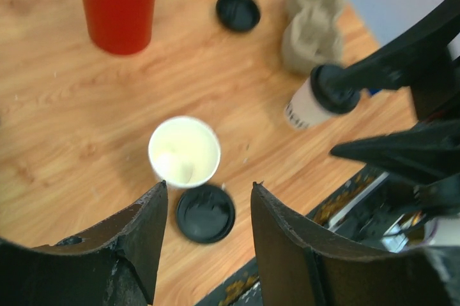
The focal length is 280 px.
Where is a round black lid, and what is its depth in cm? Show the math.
Position in the image: (337, 100)
Edge pixels: (317, 66), (348, 111)
Span in the image = √((348 - 317)² + (111 - 66)²) = 55 px
True span ≈ 8.5 cm
Depth = focal length × true span / span in the image = 280 × 8.5 / 55 = 43.3 cm
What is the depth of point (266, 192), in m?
0.128
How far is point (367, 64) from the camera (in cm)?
23.0
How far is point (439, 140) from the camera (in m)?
0.178
